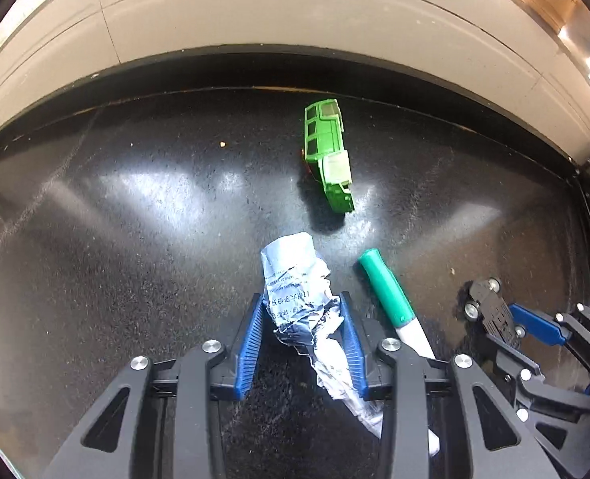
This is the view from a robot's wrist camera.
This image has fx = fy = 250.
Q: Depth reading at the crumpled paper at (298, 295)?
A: Approx. 9.1 centimeters.
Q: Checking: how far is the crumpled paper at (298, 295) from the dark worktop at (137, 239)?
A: Approx. 11.3 centimeters.
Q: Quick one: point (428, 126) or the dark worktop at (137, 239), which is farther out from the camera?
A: Point (428, 126).
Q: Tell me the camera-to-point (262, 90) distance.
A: Approx. 19.3 centimeters.
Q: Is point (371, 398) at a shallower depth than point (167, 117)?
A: Yes.
